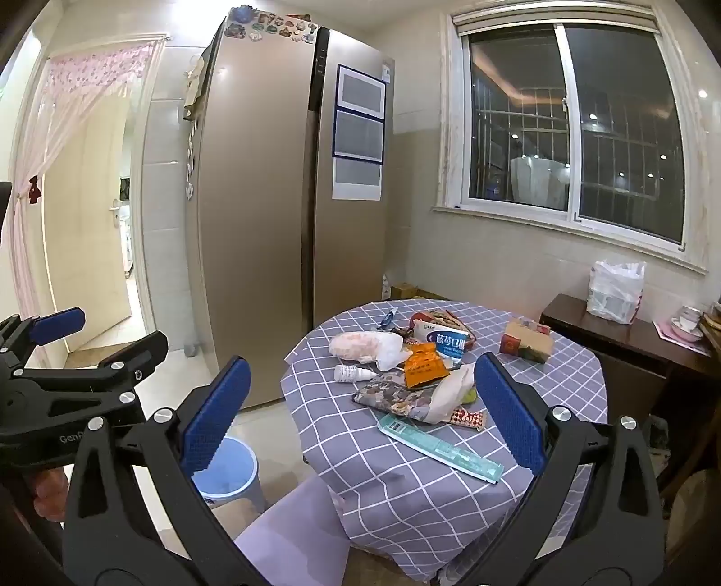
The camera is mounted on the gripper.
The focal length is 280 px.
Work out how far the round table near 451,487 is from the camera's viewpoint. Answer in cm. Use a full sentence. The round table near 451,487 appears at a camera distance of 20.4 cm.
Roughly how far is the tall bronze refrigerator near 270,217 from the round table near 451,487 in the actual scene in cm? Use a full sentence. As the crow flies, the tall bronze refrigerator near 270,217 to the round table near 451,487 is 99.1 cm.
How much is the distance from the small white bottle near 349,373 to the pinkish plastic bag near 360,346 in cm? Use a full sentence. A string stretched from the small white bottle near 349,373 to the pinkish plastic bag near 360,346 would measure 5.2 cm.
Need depth of the blue-and-white box near 444,341 from the camera. Answer in cm. Use a full sentence. Seen from the camera, the blue-and-white box near 444,341 lies at a depth of 43.5 cm.
How far from the camera would you say the tall bronze refrigerator near 270,217 is in cm? Use a full sentence. The depth at the tall bronze refrigerator near 270,217 is 98.5 cm.
So how far away from us is the small white bottle near 349,373 in this picture in cm? Use a full sentence. The distance between the lens and the small white bottle near 349,373 is 36.5 cm.
Depth estimate for the patterned wrapper near 397,398, please. Answer in cm. Use a full sentence. Measured from the camera, the patterned wrapper near 397,398 is 31.7 cm away.
Range to the small carton near 527,346 in cm? Use a full sentence. In this image, the depth of the small carton near 527,346 is roughly 40.9 cm.
